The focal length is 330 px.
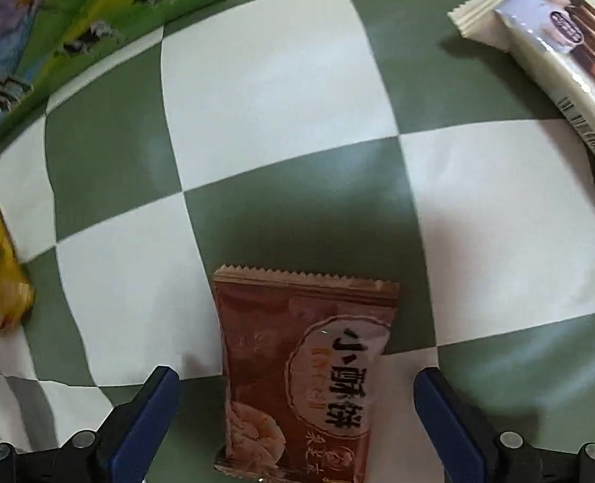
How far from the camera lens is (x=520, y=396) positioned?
4.67 inches

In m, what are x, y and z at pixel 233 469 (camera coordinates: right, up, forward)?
(-0.033, -0.117, 0.139)

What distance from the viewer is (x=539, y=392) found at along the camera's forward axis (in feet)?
0.379

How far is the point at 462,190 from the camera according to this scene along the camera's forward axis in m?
0.129

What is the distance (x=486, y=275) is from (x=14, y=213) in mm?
315

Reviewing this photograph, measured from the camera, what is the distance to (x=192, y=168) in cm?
15.5

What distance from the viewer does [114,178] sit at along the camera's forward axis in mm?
166

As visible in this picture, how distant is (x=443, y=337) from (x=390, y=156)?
0.082 meters

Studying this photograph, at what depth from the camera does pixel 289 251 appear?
144 mm

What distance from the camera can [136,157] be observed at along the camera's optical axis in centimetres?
16.2

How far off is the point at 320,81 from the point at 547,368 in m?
0.174

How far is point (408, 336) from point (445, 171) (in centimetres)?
7.4

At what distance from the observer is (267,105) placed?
0.488 ft

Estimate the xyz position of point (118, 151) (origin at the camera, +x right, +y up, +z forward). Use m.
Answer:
(-0.102, 0.054, 0.166)

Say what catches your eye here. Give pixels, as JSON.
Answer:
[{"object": "brown biscuit packet", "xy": [303, 384]}, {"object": "cream Franzzi wafer pack", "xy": [594, 94]}]
